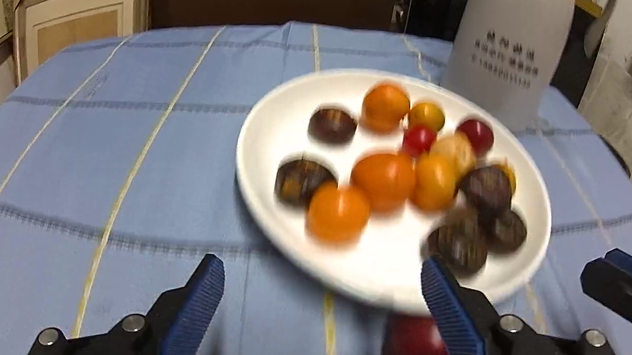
Q1. narrower than 6cm, the dark chestnut @ (333, 125)? (Y/N)
A1. Y

Q2. Give me the depth of the red tomato @ (478, 132).
A2. ~26.7cm

Q3. The dark chestnut @ (333, 125) to the white plate @ (377, 270), how far?
A3. ~12.9cm

Q4. Estimate the camera's range to the white plate @ (377, 270).
A4. ~19.2cm

